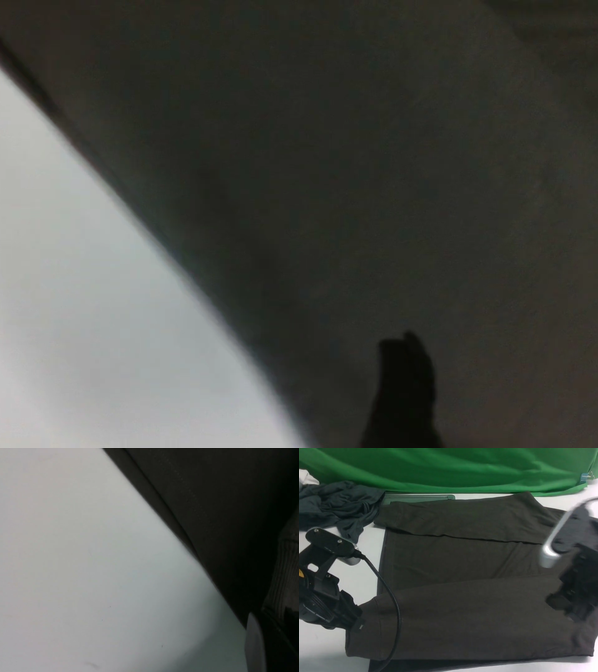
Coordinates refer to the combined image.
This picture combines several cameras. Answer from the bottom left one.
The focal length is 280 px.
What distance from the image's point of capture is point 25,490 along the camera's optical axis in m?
0.23

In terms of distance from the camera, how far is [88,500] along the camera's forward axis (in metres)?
0.22

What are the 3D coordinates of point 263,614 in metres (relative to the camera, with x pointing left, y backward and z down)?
(-0.044, -0.107, 0.021)

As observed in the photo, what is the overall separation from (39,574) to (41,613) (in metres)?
0.03

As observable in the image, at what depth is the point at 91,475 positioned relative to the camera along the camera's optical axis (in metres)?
0.22

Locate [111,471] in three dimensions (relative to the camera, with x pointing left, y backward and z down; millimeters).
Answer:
(29, -224, -69)

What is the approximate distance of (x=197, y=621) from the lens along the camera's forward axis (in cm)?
21.9

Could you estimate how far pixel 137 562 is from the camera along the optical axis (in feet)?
0.73

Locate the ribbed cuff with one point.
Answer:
(292,579)

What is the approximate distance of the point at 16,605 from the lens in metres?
0.22

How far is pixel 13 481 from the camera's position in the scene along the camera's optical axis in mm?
225

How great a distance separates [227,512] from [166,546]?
0.182 feet

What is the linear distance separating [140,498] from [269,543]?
0.356 feet

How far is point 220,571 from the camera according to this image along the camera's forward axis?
0.22 metres

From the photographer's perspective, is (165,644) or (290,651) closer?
(290,651)

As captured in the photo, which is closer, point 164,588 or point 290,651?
point 290,651

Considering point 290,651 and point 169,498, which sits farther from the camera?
point 169,498

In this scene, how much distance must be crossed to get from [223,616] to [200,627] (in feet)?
0.07
